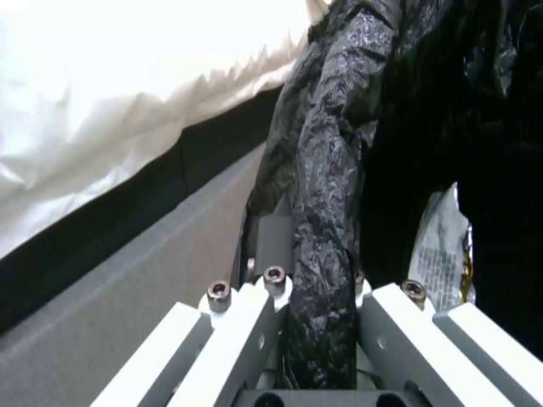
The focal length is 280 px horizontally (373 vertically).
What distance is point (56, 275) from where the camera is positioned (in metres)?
0.355

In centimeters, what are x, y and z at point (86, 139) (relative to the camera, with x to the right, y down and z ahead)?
(-20.7, -5.5, 30.5)

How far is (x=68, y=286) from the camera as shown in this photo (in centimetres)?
37.0

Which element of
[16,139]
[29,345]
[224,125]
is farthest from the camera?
[224,125]

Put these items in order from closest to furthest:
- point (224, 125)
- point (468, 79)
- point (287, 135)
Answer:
point (287, 135), point (468, 79), point (224, 125)

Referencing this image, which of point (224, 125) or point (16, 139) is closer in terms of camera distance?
point (16, 139)

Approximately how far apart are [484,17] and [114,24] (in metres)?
0.348

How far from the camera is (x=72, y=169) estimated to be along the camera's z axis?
0.309m

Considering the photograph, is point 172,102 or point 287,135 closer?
point 287,135

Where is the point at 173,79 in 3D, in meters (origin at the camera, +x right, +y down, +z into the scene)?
(-0.138, -0.131, 0.381)

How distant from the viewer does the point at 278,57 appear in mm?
635

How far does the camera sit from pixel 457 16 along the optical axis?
0.151 metres

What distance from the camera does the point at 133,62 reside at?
33.1cm

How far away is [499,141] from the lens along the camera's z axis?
0.586 feet

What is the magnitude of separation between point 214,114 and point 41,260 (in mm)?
303

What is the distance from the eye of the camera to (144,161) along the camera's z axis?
15.70 inches

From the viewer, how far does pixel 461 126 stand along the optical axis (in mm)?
184

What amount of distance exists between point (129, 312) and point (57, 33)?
30.2 cm

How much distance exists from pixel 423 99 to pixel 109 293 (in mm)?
424

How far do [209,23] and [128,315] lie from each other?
369mm

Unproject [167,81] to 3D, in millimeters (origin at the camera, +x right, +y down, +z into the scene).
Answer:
(-143, -126, 374)

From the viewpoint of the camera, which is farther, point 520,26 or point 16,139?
point 16,139

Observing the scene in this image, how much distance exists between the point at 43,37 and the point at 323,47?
0.276m
